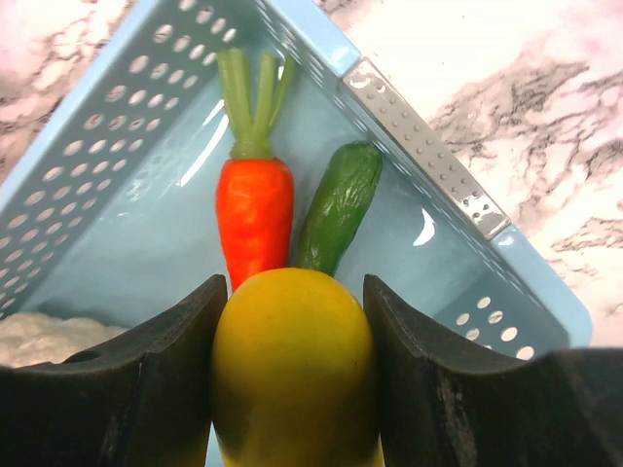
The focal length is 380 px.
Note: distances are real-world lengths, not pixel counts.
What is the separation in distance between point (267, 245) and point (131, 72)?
3.81 inches

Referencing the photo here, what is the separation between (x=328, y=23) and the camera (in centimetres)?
12.4

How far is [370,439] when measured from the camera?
0.10 meters

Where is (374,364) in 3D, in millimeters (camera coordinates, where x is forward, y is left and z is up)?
(107, -17, -36)

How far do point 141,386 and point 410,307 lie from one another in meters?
0.07

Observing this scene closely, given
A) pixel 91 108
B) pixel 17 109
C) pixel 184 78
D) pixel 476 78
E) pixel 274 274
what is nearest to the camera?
pixel 274 274

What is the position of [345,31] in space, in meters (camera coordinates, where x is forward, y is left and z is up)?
(0.199, -0.016, 0.107)

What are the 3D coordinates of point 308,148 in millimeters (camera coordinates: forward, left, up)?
(215, 3, 49)

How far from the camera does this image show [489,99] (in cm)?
20.4

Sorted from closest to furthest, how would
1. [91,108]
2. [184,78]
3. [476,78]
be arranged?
[91,108], [184,78], [476,78]

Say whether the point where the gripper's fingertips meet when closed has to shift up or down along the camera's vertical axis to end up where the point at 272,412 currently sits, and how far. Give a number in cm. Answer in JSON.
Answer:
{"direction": "down", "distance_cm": 2.2}

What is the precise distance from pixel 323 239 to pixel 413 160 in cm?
7.5

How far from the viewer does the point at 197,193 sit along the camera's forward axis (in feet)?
0.74

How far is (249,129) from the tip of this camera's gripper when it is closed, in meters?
0.08

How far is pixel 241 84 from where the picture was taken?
17.8cm

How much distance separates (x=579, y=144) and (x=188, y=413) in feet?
0.76

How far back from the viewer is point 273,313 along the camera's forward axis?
0.325 feet

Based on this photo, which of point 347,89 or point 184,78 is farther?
point 184,78

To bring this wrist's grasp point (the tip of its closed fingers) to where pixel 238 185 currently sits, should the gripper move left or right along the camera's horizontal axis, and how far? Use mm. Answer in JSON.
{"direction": "left", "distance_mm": 30}

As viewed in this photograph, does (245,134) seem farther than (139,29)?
Yes

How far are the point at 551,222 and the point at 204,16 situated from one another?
210 millimetres

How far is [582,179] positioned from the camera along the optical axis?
0.21 m

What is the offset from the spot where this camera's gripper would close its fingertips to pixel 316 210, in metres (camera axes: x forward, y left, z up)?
(0.048, -0.007, 0.032)

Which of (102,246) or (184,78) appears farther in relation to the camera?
(102,246)

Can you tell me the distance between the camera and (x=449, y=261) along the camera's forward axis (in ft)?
0.74

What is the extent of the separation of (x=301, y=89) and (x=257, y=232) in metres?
0.08

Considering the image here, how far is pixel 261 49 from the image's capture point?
20.1 centimetres
